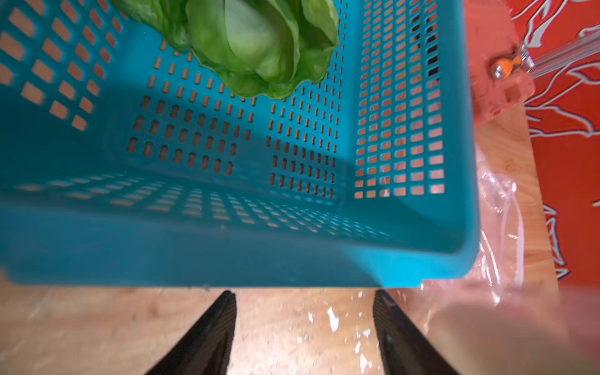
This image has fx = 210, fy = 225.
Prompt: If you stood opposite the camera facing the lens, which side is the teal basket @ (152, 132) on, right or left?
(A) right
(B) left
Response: (A) right

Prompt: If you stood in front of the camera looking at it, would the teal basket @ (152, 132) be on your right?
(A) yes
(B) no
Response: (A) yes

